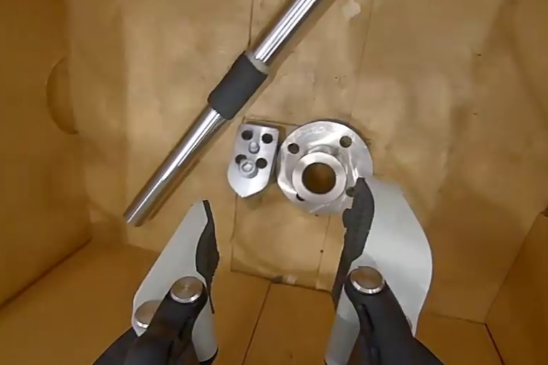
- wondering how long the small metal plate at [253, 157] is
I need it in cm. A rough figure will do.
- About 4 cm
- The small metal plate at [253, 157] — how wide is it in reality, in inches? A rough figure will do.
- About 1 in
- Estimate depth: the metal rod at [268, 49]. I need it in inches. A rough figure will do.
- About 7 in
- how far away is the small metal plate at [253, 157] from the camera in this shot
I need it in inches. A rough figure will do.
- About 8 in
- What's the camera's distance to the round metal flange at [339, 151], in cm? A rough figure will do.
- About 19 cm
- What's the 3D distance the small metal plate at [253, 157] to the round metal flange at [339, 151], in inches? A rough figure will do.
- About 2 in
